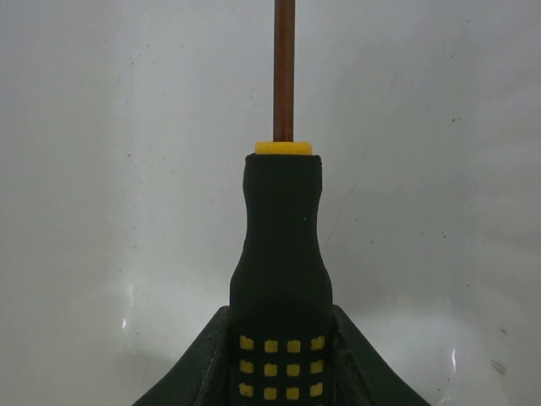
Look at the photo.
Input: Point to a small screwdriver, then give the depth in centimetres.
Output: (281, 254), 7 centimetres
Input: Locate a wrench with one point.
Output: no wrench visible
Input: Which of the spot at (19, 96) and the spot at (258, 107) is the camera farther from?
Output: spot at (19, 96)
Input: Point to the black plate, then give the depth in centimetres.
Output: not found
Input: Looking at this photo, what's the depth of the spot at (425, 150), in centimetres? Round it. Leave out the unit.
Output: 12
